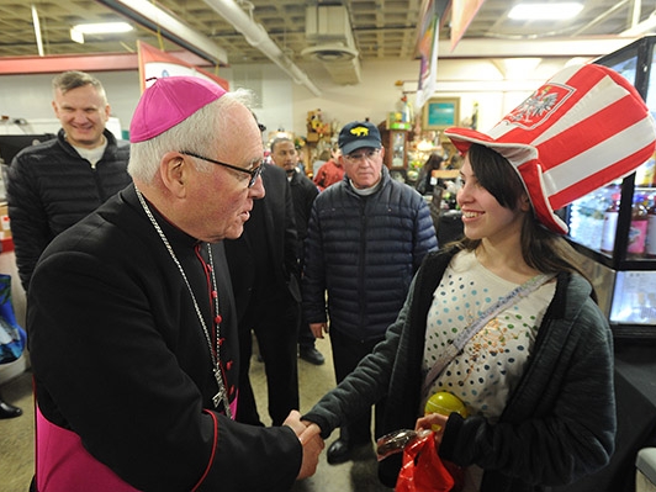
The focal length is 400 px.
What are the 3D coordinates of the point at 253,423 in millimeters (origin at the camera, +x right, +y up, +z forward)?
(-442, -1056, 2413)

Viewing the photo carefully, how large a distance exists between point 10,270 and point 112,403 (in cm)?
343

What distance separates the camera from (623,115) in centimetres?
99

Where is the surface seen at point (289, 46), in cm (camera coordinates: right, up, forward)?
(-82, 426, 862)

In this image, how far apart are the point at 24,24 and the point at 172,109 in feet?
28.8

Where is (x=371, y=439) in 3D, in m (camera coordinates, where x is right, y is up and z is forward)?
(0.29, -1.26, 2.62)

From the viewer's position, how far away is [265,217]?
6.89 feet

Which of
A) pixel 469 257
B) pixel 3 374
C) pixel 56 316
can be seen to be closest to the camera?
pixel 56 316

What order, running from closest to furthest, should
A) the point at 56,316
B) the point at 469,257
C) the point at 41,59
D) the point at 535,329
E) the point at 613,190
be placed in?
the point at 56,316 < the point at 535,329 < the point at 469,257 < the point at 613,190 < the point at 41,59

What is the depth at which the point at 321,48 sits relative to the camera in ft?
19.7

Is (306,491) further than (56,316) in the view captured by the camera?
Yes

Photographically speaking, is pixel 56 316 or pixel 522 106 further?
pixel 522 106

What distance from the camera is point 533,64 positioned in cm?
851

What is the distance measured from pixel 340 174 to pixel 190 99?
14.0ft

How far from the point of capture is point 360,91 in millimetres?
9963

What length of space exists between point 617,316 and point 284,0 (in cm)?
589

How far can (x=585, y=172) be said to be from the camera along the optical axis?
1017 mm

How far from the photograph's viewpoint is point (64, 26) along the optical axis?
23.8 feet

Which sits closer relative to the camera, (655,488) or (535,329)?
(535,329)

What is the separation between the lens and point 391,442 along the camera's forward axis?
116 centimetres

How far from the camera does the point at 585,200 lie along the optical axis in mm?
2342

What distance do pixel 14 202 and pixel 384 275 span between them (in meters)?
2.11

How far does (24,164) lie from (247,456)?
2.18 metres
